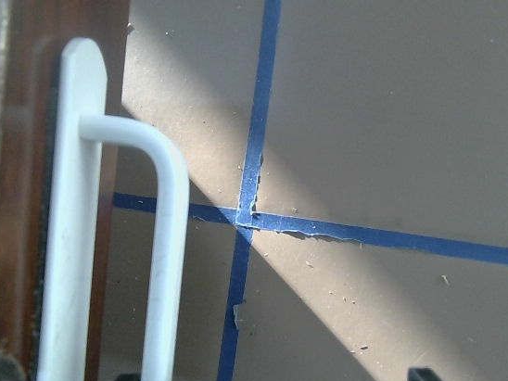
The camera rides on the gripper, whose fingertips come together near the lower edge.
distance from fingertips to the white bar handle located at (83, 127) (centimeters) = 11
